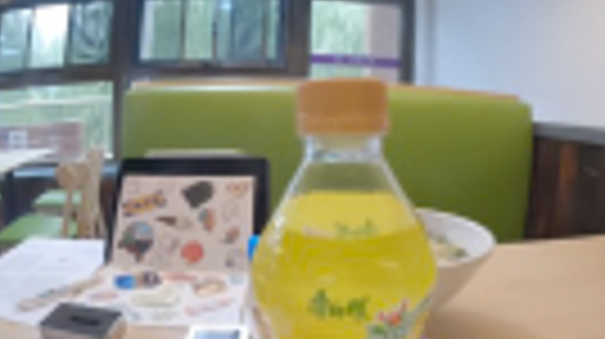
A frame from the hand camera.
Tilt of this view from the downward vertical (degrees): 81
